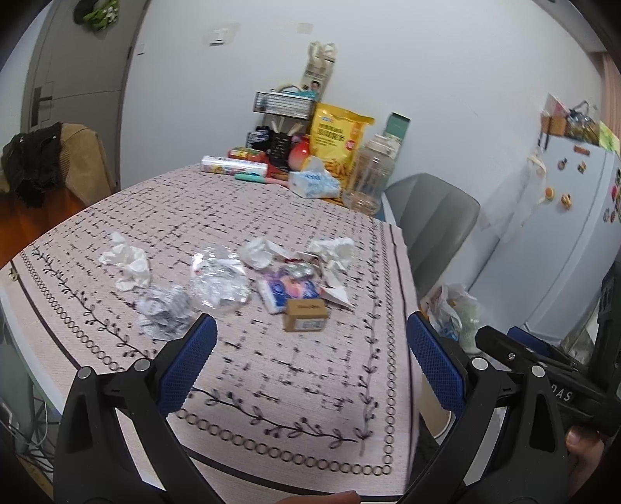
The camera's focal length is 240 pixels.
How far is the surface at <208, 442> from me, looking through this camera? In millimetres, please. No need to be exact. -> 138 mm.
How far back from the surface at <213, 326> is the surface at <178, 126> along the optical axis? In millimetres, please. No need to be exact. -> 1028 mm.
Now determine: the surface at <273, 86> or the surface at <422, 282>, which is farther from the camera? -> The surface at <273, 86>.
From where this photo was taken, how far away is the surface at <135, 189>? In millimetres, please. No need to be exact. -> 457 mm.
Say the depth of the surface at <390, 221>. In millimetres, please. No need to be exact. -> 705 mm.
